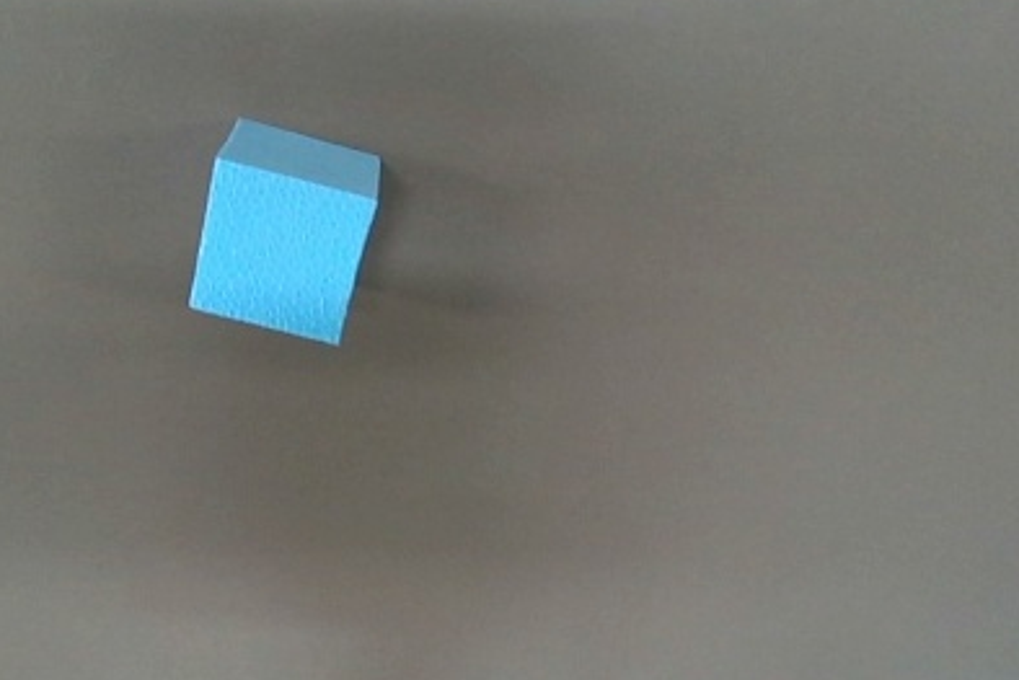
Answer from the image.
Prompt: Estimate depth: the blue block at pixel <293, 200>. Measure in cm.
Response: Around 36.3 cm.

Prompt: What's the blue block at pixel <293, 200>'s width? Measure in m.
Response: Looks like 0.058 m.

